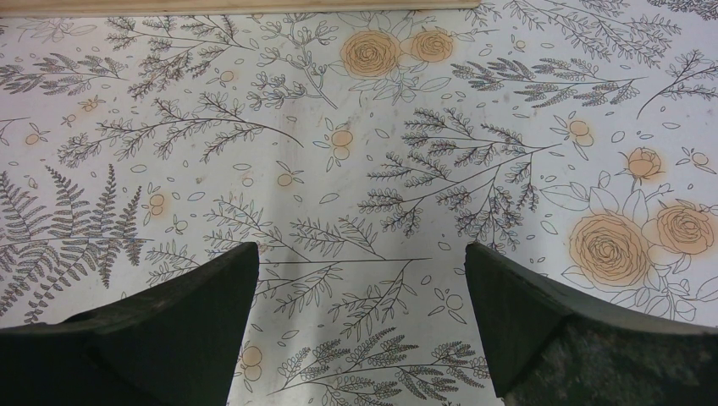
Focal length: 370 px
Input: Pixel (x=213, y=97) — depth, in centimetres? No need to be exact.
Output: 24
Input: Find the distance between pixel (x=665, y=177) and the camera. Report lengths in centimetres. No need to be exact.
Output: 20
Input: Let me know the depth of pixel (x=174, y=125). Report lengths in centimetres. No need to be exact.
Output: 23
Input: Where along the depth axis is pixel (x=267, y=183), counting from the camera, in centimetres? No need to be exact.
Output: 22
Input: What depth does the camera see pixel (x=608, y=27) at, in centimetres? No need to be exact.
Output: 23
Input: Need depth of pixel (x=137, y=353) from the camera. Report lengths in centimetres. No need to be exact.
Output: 7
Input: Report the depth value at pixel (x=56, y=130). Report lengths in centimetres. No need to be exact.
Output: 24
